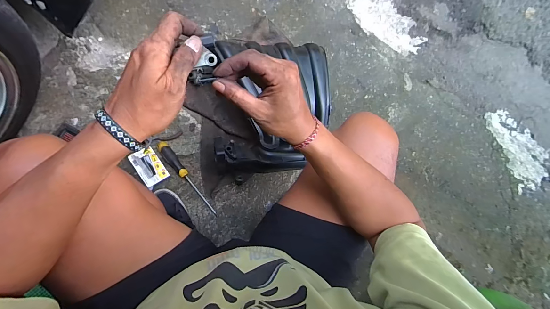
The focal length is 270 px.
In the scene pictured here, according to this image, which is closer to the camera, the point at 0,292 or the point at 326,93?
the point at 0,292

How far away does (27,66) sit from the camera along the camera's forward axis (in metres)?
0.569

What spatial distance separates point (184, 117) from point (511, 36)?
4.269 ft

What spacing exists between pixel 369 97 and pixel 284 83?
2.406ft

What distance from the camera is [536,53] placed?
113.5 cm

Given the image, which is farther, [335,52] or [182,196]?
[335,52]

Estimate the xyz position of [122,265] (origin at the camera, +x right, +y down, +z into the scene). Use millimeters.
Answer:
(-208, 151, 372)

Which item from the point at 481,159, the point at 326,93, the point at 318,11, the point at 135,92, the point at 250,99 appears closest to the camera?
the point at 135,92

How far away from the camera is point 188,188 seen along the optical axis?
76.6 centimetres

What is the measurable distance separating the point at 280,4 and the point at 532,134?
1.156m

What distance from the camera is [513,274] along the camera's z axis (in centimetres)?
105.3

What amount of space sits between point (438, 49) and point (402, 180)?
20.59 inches

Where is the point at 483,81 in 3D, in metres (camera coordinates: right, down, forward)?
(0.823, -0.289, 1.076)

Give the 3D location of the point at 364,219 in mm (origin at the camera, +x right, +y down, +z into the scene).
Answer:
(135, 97, 409)

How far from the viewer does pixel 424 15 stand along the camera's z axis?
3.331 feet

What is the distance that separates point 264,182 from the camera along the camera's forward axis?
2.723 feet

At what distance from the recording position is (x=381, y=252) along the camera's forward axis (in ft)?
1.244

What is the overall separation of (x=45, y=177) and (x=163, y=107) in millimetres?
125

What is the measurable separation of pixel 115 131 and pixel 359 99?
0.830m

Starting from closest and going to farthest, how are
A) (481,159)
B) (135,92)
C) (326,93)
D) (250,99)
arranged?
1. (135,92)
2. (250,99)
3. (326,93)
4. (481,159)

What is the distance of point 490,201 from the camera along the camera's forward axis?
3.439 ft

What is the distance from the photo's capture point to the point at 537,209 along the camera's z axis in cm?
112.4
